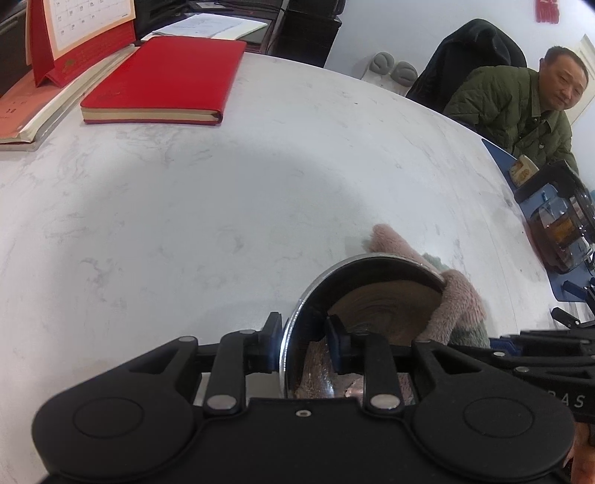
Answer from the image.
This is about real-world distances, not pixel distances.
Input: I'd like to know the distance between the point at x=139, y=87 and the point at x=221, y=284. Roughly is fine. Say it as you would aloud.
Output: Twenty-six centimetres
Input: Which is further off, the point at x=412, y=284 or the point at x=404, y=216?
Output: The point at x=404, y=216
Input: depth of the point at x=166, y=53
Roughly is fine. Say it as you would aloud.
Output: Twenty-nine centimetres
Input: Please report the distance between the lens and the point at x=514, y=269. Roughly is fine. Say it as you would aloud.
Output: Thirty centimetres
Input: Which of the point at x=183, y=61 or the point at x=221, y=284 is the shorter distance from the camera?
Output: The point at x=221, y=284
Input: Judging from the image, how far is the point at x=514, y=269 from the point at x=166, y=53? Roughly is fine. Say it as you would aloud.
Output: Fifty-eight centimetres
Input: What depth does the camera see the point at x=139, y=87 at? Roughly is fine. Say it as you would aloud.
Output: Twenty-four centimetres
Input: Based on this photo, what's the distance between the point at x=404, y=216 and the point at x=412, y=284? Roughly is fine. Say it as you would aloud.
Output: Thirteen centimetres
